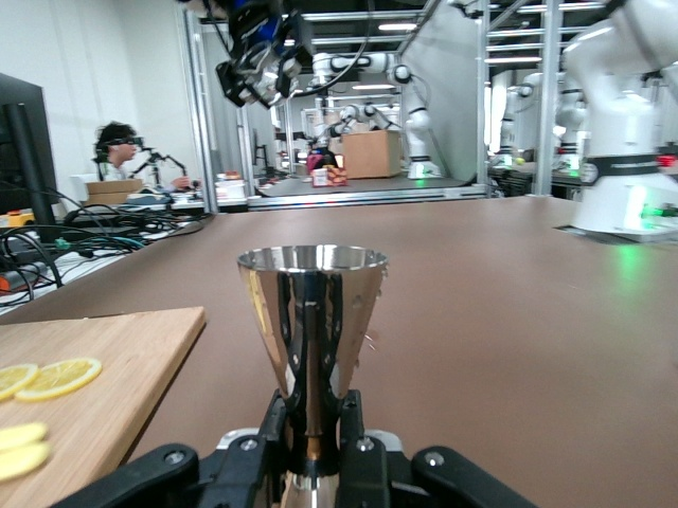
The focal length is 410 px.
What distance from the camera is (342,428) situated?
0.131 m

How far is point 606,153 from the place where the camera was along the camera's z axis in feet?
2.457

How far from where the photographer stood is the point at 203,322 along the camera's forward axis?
0.467 meters

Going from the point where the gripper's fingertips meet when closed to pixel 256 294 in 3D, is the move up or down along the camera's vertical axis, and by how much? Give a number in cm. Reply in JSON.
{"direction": "up", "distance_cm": 5.2}

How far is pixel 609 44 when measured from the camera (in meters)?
0.671

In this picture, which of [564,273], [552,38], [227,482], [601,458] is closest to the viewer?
[227,482]

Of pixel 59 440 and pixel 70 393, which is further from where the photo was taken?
pixel 70 393

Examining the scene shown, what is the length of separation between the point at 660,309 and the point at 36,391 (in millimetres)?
589

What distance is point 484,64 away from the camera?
196.9 centimetres

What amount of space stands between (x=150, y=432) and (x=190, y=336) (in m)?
0.136

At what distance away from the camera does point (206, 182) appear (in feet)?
4.695

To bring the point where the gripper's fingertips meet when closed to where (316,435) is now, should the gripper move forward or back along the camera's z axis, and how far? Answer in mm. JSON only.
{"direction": "back", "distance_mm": 39}

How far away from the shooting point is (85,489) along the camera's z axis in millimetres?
97

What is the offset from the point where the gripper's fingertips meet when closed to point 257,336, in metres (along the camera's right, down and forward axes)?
(-0.080, 0.020, 0.271)

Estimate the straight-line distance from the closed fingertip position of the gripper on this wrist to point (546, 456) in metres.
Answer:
0.162

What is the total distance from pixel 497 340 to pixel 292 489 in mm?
311

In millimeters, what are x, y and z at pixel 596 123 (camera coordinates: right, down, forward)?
(472, -252, 755)

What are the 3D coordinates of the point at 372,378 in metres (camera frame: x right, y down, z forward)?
(0.024, 0.099, 0.339)

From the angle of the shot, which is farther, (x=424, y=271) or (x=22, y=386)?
(x=424, y=271)

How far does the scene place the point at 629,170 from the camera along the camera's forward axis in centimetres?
73.2

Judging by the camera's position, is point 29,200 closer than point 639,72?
No

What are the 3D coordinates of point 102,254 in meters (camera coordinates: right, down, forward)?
(-0.545, -0.009, 0.922)

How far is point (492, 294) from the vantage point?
514mm

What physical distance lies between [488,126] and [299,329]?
7.210 feet

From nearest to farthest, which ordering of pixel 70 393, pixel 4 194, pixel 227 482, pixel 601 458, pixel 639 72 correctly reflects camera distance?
pixel 227 482
pixel 601 458
pixel 70 393
pixel 639 72
pixel 4 194

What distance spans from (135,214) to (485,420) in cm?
119.4

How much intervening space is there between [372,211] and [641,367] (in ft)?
3.469
